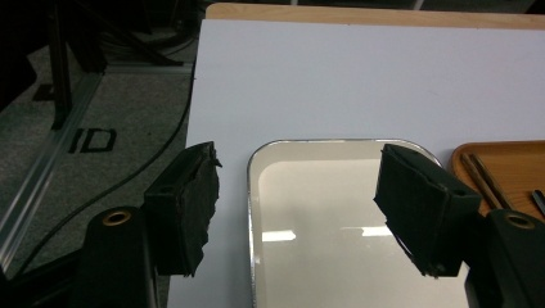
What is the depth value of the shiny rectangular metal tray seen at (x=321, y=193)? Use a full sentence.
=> From the viewpoint of this photo, the shiny rectangular metal tray seen at (x=321, y=193) is 212 mm away.
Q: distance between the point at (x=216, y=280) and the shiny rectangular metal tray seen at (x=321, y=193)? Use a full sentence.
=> The straight-line distance between the point at (x=216, y=280) and the shiny rectangular metal tray seen at (x=321, y=193) is 96 mm.
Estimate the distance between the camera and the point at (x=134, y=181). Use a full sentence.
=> The range from the camera to the point at (x=134, y=181) is 896 mm.
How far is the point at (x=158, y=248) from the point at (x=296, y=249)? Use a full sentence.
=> The estimated distance from the point at (x=296, y=249) to the point at (x=158, y=248) is 126 mm.
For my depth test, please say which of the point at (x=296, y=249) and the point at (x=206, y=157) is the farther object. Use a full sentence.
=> Between the point at (x=296, y=249) and the point at (x=206, y=157), the one lying at greater depth is the point at (x=296, y=249).
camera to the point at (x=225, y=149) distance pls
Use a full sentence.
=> The point at (x=225, y=149) has a depth from the camera of 231 mm.
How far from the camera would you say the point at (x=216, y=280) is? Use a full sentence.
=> From the viewpoint of this photo, the point at (x=216, y=280) is 168 mm away.
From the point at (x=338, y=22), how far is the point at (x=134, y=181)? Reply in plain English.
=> Straight-line distance, the point at (x=338, y=22) to the point at (x=134, y=181): 779 mm.
